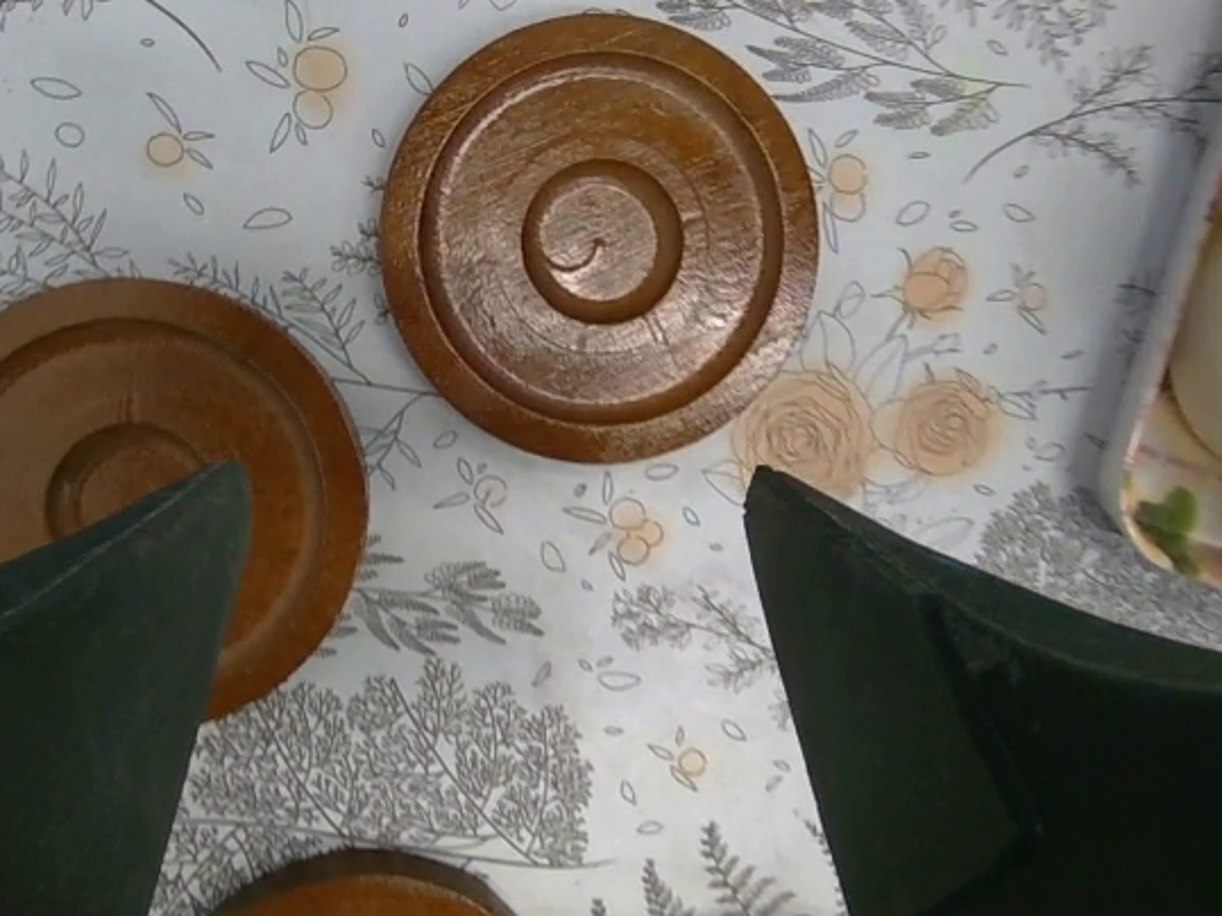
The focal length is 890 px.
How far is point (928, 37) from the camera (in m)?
0.235
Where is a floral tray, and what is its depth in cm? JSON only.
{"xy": [1182, 504], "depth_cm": 25.0}
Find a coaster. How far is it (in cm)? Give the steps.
Pixel: (601, 202)
Endpoints: (599, 14), (599, 461)
Size in the image = 461 - 14 = 447 px
Physical size ≈ 10.9 cm
Distance = focal length · physical size / size in the image = 890 · 10.9 / 447 = 21.7 cm
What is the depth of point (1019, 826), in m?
0.071
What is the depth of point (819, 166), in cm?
23.4
